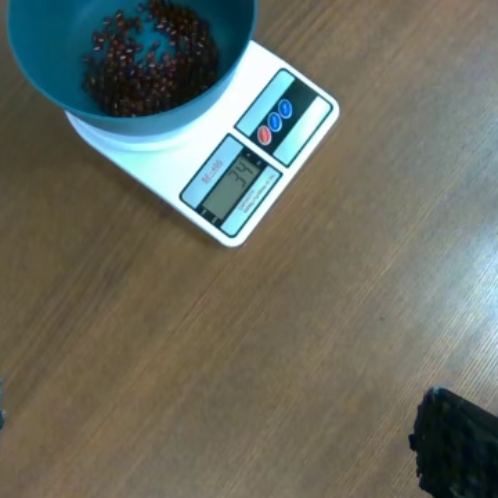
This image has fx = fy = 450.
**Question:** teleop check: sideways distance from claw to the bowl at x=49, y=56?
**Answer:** 4.8 in to the left.

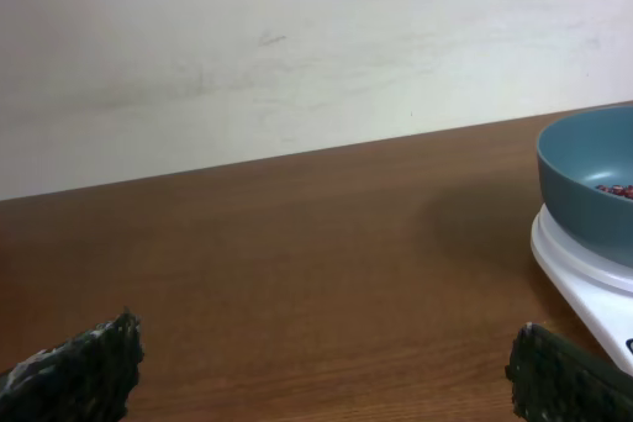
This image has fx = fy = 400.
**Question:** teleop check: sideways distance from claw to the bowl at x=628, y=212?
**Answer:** 6.9 in to the right.

